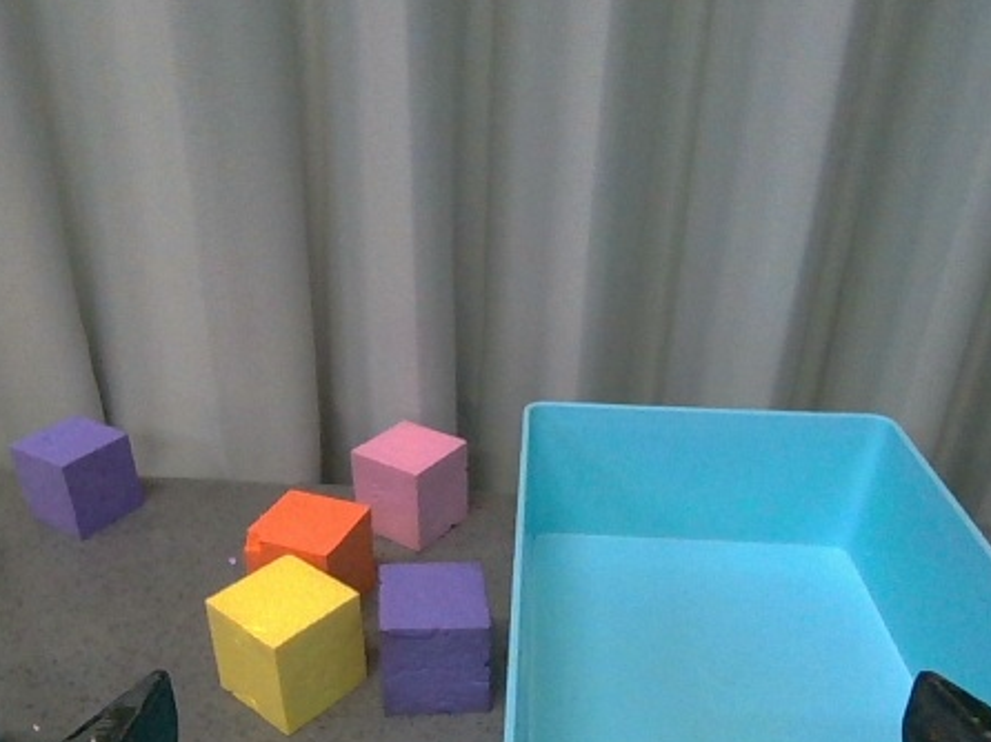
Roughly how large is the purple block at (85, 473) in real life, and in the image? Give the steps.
Real size ~ 8.3 cm
Edge pixels: (27, 497), (133, 455)
Apparent size = sqrt((133 - 27)**2 + (497 - 455)**2) = 114 px
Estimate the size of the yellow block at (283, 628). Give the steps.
Real size ~ 8.4 cm
Edge pixels: (251, 573), (329, 705)
Apparent size = sqrt((329 - 251)**2 + (705 - 573)**2) = 153 px
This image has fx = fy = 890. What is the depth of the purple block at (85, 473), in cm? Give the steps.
Distance = focal length * real size / apparent size = 890 * 8.3 / 114 = 64.8 cm
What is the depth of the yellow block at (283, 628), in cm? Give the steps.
Distance = focal length * real size / apparent size = 890 * 8.4 / 153 = 48.9 cm
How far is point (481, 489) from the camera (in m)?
0.76
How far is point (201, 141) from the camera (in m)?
0.58
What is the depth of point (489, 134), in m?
0.61
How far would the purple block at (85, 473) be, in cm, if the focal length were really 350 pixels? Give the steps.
Distance = focal length * real size / apparent size = 350 * 8.3 / 114 = 25.5 cm
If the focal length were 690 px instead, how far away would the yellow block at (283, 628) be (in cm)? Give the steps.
Distance = focal length * real size / apparent size = 690 * 8.4 / 153 = 37.9 cm
